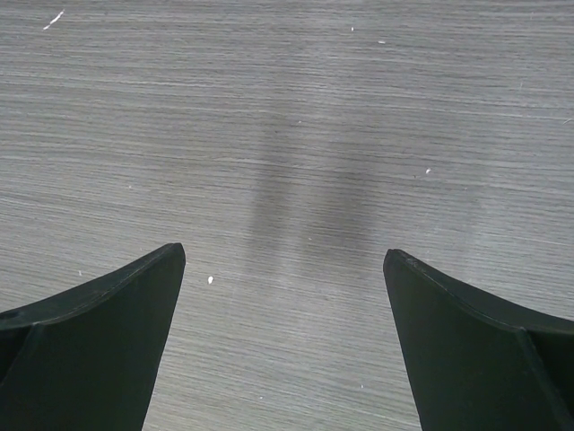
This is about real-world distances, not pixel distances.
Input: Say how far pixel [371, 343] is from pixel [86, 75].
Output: Approximately 296 millimeters.
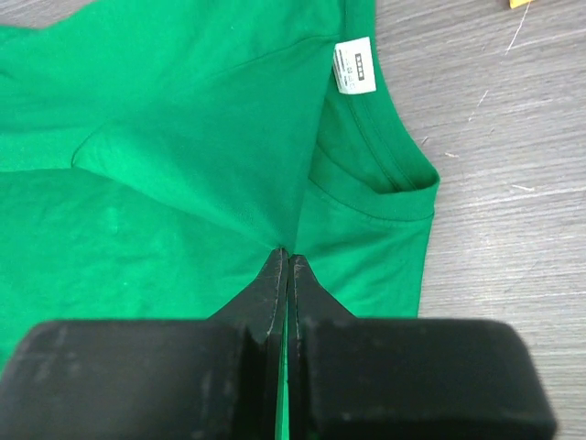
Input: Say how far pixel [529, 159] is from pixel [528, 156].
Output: Approximately 2 millimeters.
